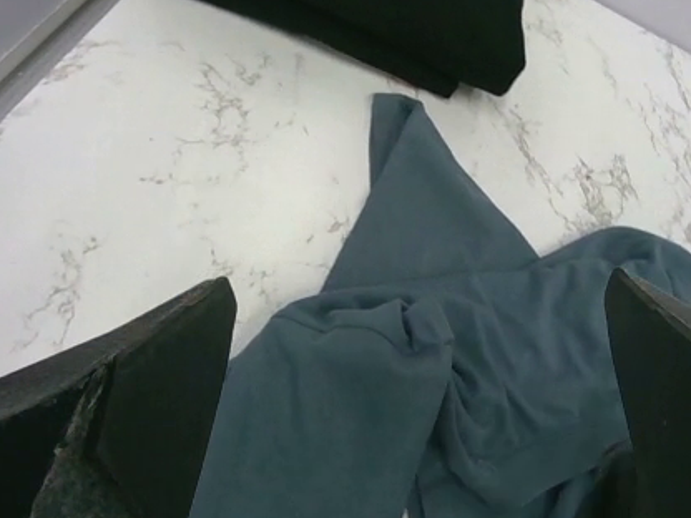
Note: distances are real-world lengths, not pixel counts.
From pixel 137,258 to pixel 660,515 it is 14 inches.
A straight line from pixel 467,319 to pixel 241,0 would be 12 inches long.
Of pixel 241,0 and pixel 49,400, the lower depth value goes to pixel 49,400.
